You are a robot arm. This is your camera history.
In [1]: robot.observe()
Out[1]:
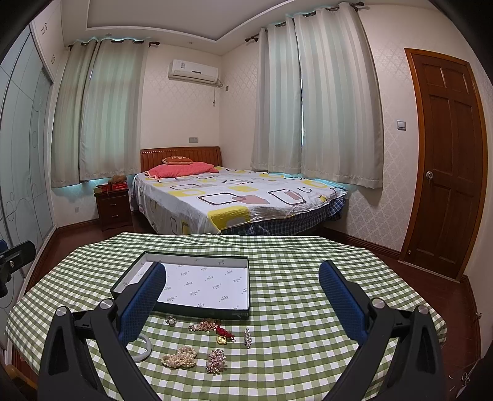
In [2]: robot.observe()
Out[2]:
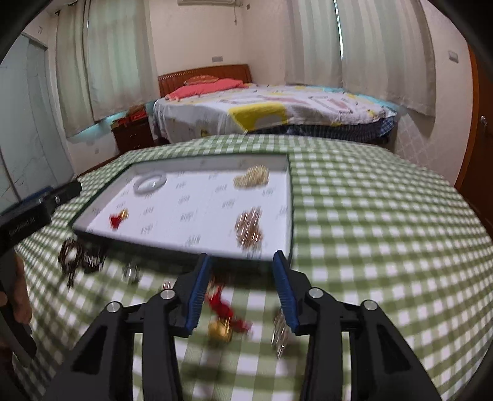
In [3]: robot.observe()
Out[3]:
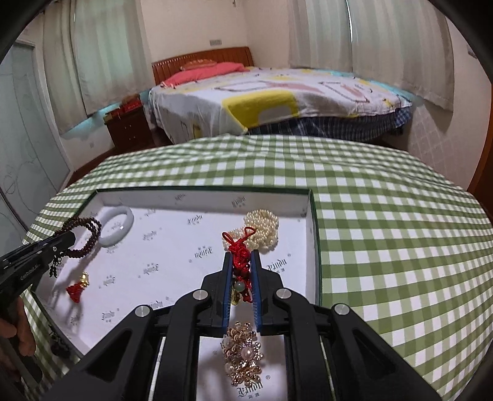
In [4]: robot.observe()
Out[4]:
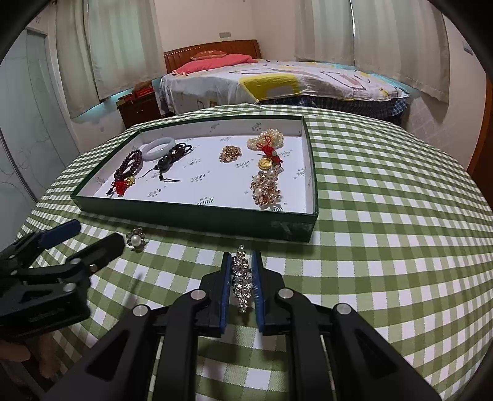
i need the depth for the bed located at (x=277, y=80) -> Roughly 49 cm from the viewpoint.
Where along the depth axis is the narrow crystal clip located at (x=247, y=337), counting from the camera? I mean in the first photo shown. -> It's about 29 cm away.
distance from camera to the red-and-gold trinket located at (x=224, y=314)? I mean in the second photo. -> About 13 cm from the camera.
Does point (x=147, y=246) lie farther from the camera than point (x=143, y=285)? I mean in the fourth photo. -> Yep
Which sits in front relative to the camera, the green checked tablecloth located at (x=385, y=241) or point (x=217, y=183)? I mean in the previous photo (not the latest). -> The green checked tablecloth located at (x=385, y=241), it seems.
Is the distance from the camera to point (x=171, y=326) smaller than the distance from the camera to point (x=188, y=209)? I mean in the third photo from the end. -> Yep
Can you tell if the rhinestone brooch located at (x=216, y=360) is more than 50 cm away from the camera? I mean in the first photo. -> Nope
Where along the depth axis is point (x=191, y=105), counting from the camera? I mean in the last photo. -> Approximately 94 cm.
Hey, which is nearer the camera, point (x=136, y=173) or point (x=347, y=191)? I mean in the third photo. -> Point (x=347, y=191), by the look of it.
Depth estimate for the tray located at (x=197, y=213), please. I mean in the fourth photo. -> It's roughly 15 cm from the lens.
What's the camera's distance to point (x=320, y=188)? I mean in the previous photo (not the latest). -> The depth is 23 cm.
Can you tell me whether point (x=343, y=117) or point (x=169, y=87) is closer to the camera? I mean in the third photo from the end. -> Looks like point (x=343, y=117).
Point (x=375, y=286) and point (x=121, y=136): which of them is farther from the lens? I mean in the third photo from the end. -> The more distant is point (x=121, y=136).
